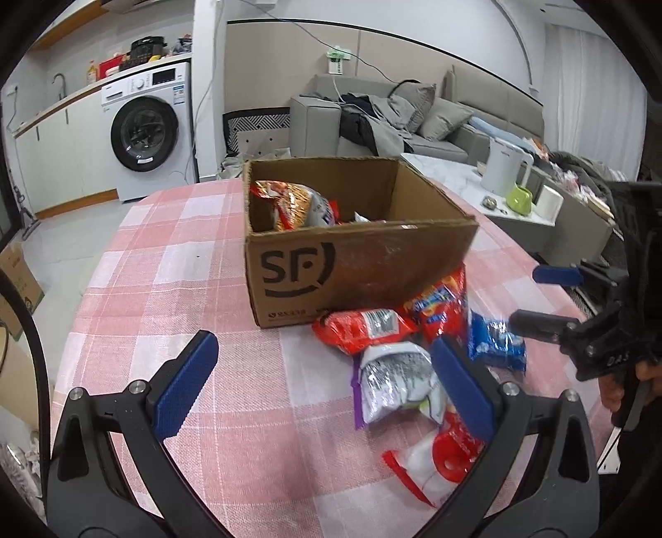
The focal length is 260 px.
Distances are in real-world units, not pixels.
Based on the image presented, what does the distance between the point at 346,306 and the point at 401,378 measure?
0.354 feet

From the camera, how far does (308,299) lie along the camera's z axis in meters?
0.244

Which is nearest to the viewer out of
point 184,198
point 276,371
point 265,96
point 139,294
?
point 276,371

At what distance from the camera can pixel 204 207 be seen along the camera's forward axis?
47.9cm

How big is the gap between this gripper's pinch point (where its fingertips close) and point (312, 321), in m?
0.139

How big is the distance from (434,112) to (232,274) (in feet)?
7.492

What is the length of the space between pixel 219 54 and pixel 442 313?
212.0 centimetres

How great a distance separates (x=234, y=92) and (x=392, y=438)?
241.0 centimetres

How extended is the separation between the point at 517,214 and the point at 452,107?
150.9 centimetres

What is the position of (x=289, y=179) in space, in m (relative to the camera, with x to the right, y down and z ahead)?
(-0.050, -0.116, 0.350)

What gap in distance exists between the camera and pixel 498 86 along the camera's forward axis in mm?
1954

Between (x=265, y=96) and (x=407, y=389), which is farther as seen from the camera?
(x=265, y=96)

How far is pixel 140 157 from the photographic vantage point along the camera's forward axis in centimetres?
141.7

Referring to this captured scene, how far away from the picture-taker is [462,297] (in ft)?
0.705

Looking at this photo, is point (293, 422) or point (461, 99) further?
point (461, 99)

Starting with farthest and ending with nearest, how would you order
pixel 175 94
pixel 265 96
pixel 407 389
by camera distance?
pixel 265 96 → pixel 175 94 → pixel 407 389

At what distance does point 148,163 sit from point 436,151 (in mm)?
2219

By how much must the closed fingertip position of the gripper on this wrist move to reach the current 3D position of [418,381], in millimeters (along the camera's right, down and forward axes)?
(71, 56, 37)

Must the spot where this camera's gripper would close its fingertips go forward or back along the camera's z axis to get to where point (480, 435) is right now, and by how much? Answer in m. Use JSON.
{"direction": "back", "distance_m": 0.074}

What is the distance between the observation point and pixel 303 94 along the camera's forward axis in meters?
1.911

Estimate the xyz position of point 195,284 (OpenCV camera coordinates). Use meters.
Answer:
(-0.175, 0.033, 0.313)

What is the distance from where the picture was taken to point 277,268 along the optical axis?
21.0 centimetres

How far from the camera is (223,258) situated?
0.361 meters

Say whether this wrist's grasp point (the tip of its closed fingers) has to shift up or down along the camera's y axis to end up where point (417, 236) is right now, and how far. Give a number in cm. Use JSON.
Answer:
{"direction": "up", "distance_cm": 5.7}

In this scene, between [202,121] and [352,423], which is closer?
[352,423]

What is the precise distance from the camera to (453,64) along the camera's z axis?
182.3 cm

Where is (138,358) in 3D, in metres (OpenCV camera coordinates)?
(-0.209, 0.109, 0.214)
